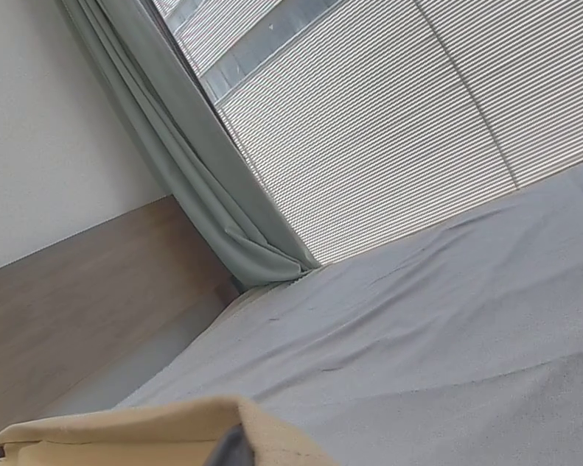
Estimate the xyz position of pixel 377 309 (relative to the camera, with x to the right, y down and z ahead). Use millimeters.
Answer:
(165, 145, 716)

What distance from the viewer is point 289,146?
1.27 metres

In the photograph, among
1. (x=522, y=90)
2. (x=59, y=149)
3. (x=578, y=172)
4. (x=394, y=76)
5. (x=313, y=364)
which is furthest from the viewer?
(x=59, y=149)

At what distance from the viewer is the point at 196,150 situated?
50.17 inches

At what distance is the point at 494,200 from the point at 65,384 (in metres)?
1.22

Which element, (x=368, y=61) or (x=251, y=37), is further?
(x=251, y=37)

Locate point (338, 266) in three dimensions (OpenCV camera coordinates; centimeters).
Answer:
(14.5, 10.1, 117.1)

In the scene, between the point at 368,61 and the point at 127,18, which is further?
the point at 127,18

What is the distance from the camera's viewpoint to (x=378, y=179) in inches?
46.47

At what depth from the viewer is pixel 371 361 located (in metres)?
0.55

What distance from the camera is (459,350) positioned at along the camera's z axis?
0.46 metres

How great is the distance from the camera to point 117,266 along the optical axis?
3.731 feet

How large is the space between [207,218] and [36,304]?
2.037ft

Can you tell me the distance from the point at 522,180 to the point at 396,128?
15.57 inches

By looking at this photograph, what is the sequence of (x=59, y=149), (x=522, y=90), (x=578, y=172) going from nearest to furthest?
(x=578, y=172) → (x=522, y=90) → (x=59, y=149)

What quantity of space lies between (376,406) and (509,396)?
0.16m

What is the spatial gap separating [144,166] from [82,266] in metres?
0.55

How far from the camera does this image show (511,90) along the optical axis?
3.061ft

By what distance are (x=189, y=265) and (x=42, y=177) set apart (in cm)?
59.9

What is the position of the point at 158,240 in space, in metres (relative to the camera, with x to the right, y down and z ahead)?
(-0.465, 0.027, 1.294)

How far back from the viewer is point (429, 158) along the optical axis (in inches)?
42.99

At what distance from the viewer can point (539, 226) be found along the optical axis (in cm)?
64.3

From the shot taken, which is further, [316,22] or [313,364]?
[316,22]
